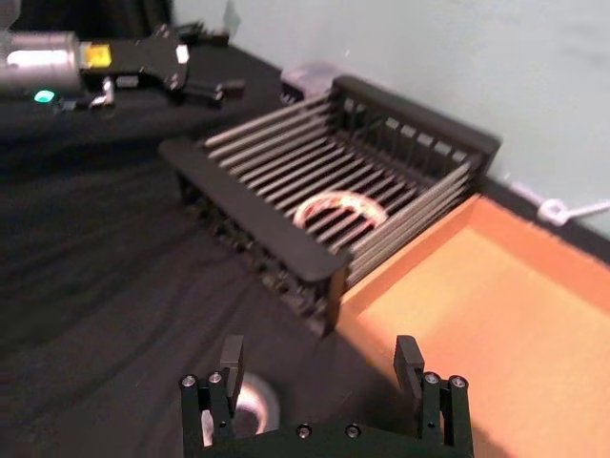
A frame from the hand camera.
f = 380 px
**Question:** Please report the distance between the lens and the surface at (441, 367).
**Answer:** 28.8 cm

**Question:** Distance of the surface at (281, 246) from the lens?
**Answer:** 25.7 cm

**Question:** distance camera the surface at (556, 270)
**Answer:** 34.6 cm

**Question:** Guess how far the surface at (148, 335) is from the lens.
**Answer:** 30.2 cm

